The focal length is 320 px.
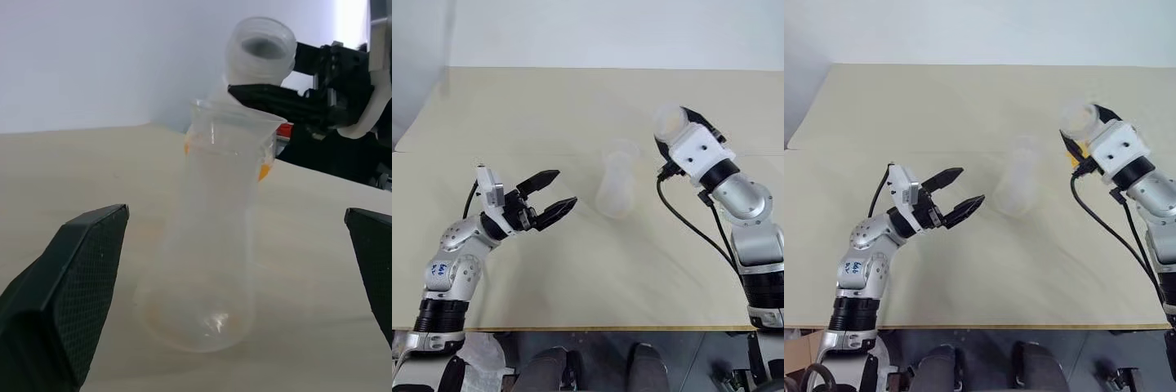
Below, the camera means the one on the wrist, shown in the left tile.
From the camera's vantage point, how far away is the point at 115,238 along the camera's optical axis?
91mm

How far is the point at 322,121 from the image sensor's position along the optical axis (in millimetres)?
218

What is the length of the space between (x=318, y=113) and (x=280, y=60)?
45 mm

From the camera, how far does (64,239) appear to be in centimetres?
7.1

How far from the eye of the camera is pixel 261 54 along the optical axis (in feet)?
0.711

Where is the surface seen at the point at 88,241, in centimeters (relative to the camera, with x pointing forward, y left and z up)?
(7.2, 2.3, -1.0)

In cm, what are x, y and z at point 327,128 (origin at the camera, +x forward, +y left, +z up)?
(22.1, -9.2, 4.8)

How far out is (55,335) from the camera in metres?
0.059

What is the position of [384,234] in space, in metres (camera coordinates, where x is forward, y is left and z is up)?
(0.077, -0.047, -0.009)

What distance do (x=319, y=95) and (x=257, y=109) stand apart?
46mm

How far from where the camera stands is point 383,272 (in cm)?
7.7

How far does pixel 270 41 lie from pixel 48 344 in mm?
219

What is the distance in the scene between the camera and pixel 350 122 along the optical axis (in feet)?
0.724

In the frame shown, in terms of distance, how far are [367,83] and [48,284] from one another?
227 millimetres

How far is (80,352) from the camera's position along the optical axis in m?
0.068

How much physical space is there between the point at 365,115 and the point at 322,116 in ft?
0.104

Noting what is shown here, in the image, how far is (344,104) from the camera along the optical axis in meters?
0.214

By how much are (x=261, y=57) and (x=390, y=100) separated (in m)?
0.095
